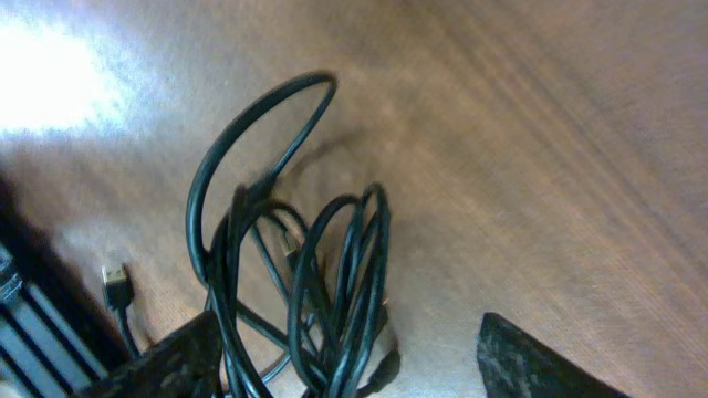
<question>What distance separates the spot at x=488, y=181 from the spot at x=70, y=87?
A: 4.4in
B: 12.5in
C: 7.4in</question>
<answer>B</answer>
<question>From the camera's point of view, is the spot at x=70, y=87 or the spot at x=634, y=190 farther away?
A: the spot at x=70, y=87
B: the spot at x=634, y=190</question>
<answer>A</answer>
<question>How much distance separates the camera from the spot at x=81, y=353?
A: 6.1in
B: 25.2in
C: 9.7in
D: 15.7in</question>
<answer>C</answer>
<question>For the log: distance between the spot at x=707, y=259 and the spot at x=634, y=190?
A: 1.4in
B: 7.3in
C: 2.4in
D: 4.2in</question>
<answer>C</answer>
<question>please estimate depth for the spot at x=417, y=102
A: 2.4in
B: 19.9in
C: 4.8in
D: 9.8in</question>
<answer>D</answer>
